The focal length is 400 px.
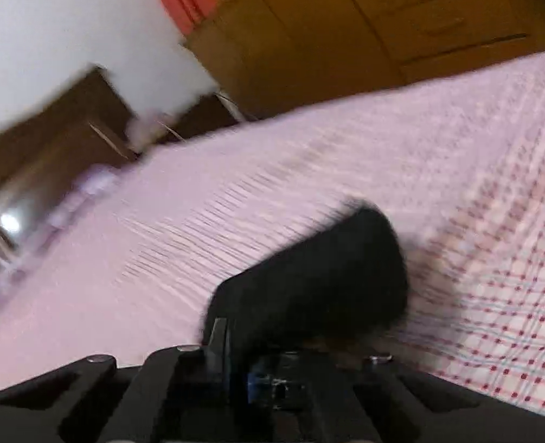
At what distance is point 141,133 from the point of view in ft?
5.60

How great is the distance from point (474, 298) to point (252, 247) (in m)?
0.15

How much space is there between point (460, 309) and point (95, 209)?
43.82 inches

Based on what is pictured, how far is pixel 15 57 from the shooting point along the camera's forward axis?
1.67 metres

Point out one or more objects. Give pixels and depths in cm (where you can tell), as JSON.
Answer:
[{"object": "black sleeve", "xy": [313, 270]}, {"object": "checked bed", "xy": [541, 221], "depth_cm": 15.1}]

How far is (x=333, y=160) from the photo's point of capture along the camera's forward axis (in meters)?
0.30

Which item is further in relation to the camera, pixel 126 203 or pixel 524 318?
pixel 126 203

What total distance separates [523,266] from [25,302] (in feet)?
2.64

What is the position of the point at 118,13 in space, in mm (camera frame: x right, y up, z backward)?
(-828, 1160, -1922)

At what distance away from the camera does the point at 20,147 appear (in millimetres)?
1706

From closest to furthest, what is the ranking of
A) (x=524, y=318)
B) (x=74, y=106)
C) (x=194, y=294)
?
1. (x=524, y=318)
2. (x=194, y=294)
3. (x=74, y=106)

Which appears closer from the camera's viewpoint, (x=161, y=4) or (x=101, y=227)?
(x=101, y=227)

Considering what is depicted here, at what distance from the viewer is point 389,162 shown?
25.4cm

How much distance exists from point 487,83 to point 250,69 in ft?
5.62

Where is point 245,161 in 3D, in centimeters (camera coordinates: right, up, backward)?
(-2.9, 6.5, -44.0)

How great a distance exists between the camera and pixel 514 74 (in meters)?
0.24

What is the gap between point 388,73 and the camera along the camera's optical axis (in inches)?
50.86

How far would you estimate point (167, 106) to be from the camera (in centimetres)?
209.7
